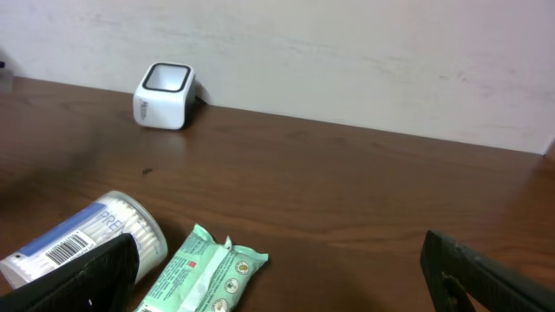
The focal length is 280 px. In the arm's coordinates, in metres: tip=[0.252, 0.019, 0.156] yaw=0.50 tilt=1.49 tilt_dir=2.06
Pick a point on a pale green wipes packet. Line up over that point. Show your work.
Pale green wipes packet: at (199, 285)
Where the gripper would land: below the picture
Offset right in the picture ≈ -0.048 m
Offset up in the picture ≈ 0.080 m
Picture right, in the arm's axes = (cos(yaw), sin(yaw)) = (cos(0.50), sin(0.50)) = (0.878, 0.479)
Picture up, in the arm's axes = (-sin(yaw), cos(yaw)) = (-0.479, 0.878)
Move = offset right × picture right + offset up × picture up = -0.048 × (0.878, 0.479) + 0.080 × (-0.479, 0.878) = (-0.080, 0.047) m
Goal = tip + move = (0.252, 0.019) + (-0.080, 0.047) = (0.172, 0.066) m
Length of the move = √((-0.080)² + 0.047²) = 0.093 m
Lined up before moving (within 0.02 m)? 0.093 ≥ 0.02, so no
